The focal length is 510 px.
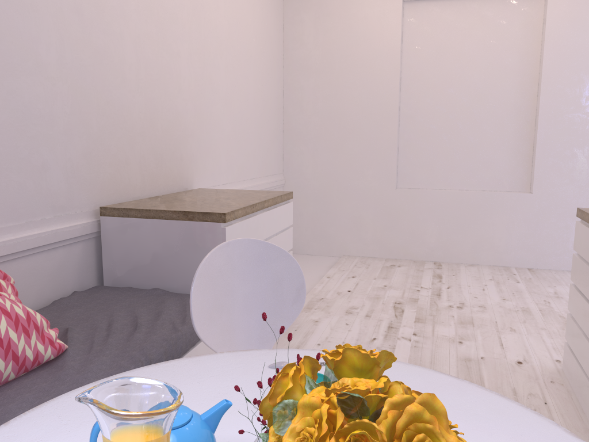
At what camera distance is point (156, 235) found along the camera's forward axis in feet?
7.77

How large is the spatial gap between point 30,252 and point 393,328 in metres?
2.10

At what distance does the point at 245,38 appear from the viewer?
4.15 metres

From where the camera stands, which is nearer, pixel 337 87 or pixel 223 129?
pixel 223 129

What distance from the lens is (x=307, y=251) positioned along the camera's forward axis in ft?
17.5

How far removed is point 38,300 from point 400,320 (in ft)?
7.07

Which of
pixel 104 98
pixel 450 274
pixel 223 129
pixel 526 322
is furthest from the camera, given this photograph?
pixel 450 274

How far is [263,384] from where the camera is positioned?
1.12 m

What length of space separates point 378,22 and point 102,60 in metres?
3.10

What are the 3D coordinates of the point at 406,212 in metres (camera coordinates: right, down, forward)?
(1.10, -0.09, 4.99)

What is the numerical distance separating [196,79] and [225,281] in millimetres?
2136

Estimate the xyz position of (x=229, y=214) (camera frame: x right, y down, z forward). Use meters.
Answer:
(-0.29, -0.03, 2.29)

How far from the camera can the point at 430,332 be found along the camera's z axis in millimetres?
3141

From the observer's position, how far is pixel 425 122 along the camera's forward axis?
4.95m

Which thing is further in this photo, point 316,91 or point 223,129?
point 316,91

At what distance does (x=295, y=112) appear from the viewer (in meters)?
5.16

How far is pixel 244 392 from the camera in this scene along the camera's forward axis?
1.08m

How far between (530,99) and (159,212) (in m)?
3.77

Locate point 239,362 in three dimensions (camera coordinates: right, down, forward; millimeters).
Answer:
(-133, 342, 1234)

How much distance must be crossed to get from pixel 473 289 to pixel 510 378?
62.9 inches

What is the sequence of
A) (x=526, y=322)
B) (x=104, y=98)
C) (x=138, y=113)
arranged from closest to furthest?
(x=104, y=98) < (x=138, y=113) < (x=526, y=322)

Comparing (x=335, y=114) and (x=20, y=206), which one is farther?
(x=335, y=114)

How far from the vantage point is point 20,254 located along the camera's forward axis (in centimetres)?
203
